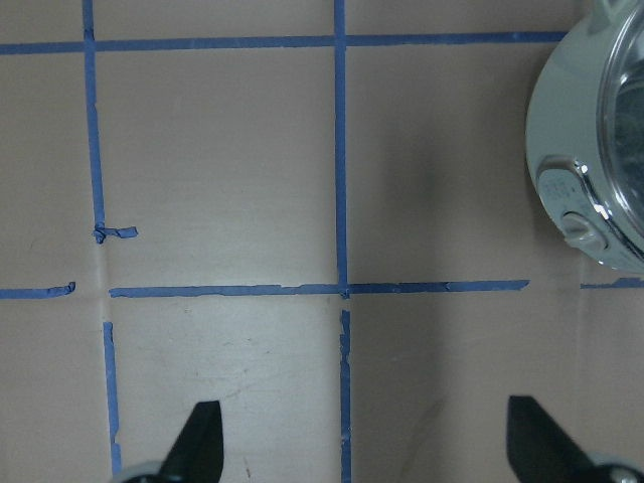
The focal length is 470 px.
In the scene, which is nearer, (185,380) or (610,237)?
(610,237)

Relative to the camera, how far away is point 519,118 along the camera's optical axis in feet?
1.454

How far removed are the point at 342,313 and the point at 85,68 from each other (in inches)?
13.43

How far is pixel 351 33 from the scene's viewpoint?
0.437 meters

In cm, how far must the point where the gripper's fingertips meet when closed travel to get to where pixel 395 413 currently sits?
34.1

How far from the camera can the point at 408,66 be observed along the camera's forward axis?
1.442 ft

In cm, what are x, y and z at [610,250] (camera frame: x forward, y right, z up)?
(35.1, 21.5, -0.7)

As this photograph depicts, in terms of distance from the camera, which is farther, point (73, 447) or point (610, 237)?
point (73, 447)

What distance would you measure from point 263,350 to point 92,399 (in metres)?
0.184

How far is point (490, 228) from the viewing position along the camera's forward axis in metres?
0.455

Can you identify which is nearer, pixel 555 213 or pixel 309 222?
pixel 555 213

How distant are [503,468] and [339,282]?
259 mm

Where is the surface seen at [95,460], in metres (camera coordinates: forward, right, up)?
(0.482, -0.240, -0.228)

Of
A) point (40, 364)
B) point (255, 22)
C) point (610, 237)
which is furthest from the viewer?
point (40, 364)

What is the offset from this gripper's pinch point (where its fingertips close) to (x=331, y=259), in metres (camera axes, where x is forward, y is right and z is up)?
(0.298, -0.007, 0.040)

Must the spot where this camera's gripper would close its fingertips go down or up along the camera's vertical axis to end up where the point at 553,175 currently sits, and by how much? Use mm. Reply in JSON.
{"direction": "up", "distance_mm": 109}

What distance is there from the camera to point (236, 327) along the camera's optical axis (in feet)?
1.530

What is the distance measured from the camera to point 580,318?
1.519 feet

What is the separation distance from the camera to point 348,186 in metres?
0.452

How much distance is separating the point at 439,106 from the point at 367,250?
153 millimetres

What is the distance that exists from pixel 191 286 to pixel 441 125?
28.9 cm

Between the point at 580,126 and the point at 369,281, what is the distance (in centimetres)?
22.5

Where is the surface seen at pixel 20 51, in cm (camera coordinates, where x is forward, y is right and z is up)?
(43.9, -29.0, 17.9)

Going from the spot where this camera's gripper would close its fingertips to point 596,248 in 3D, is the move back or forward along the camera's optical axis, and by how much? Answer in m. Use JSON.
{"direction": "forward", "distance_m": 0.198}

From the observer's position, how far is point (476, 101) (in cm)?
44.2

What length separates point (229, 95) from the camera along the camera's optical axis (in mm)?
443

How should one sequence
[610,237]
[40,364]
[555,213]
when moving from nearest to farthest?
1. [610,237]
2. [555,213]
3. [40,364]
